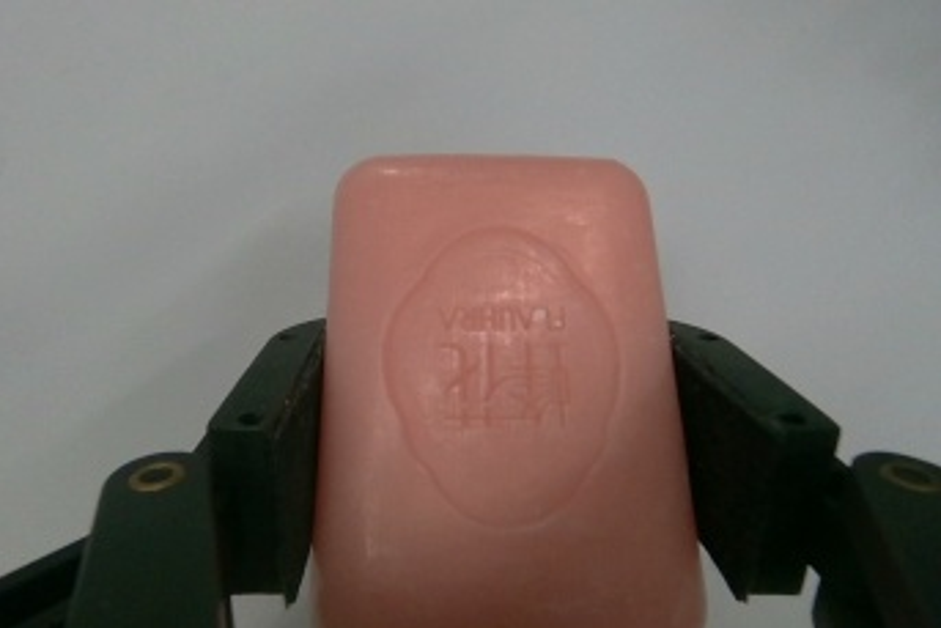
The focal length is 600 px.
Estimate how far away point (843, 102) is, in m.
0.17
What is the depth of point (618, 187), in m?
0.09
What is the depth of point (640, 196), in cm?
9.2
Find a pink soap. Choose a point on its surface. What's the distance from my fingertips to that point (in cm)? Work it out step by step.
Where the fingertips would meet: pixel (479, 368), depth ≈ 11.4 cm
Pink soap: pixel (506, 547), depth ≈ 7.4 cm
Forward = object depth − fingertip depth = 7.4 − 11.4 = -4.0 cm
Right of the fingertips ≈ 0.0 cm
Down from the fingertips ≈ 2.0 cm
Distance = √(forward² + right² + down²) = √((-4.0)² + 0.0² + 2.0²) = 4.5 cm
